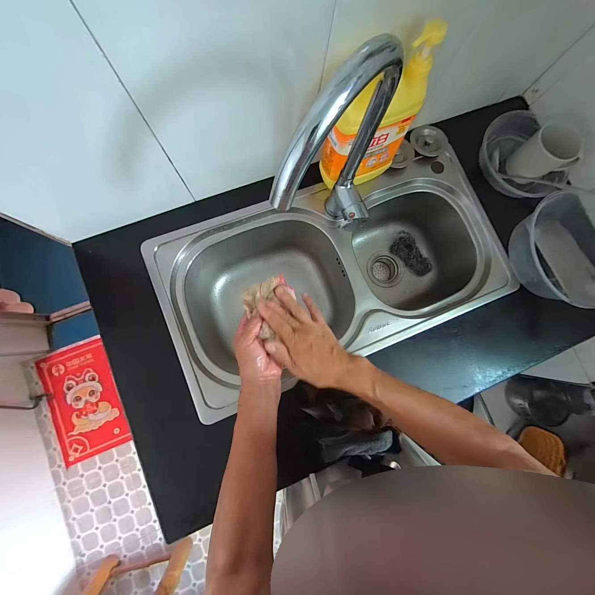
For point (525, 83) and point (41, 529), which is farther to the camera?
point (41, 529)

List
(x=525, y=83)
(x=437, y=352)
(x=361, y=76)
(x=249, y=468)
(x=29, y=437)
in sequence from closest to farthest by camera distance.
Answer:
(x=361, y=76)
(x=249, y=468)
(x=437, y=352)
(x=525, y=83)
(x=29, y=437)

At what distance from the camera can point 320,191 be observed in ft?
1.786

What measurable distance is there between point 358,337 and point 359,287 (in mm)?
108

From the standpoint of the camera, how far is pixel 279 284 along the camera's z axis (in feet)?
1.358

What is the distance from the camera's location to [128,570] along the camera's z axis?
1.019 meters

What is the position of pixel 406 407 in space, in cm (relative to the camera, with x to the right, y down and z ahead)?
(14.3, 14.5, 33.6)

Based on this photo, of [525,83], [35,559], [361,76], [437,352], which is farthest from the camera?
[35,559]

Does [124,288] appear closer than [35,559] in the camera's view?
Yes

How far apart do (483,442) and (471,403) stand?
3.438 ft

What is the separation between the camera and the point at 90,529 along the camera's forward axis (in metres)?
1.050

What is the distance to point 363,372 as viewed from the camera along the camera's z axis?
1.174 feet

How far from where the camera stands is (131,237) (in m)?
0.494

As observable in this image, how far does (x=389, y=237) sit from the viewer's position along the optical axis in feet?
2.403

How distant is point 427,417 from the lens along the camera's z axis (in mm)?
328

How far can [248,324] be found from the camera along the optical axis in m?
0.409

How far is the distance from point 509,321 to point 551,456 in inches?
40.97

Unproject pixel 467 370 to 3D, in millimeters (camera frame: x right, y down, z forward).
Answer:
(353, 152, 529)

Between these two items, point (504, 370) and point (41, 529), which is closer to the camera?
point (504, 370)

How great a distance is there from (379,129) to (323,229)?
0.206 m

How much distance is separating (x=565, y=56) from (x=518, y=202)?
29.9cm

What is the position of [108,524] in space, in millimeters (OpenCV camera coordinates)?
(-784, 942, 1060)

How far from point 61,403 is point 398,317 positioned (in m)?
1.462
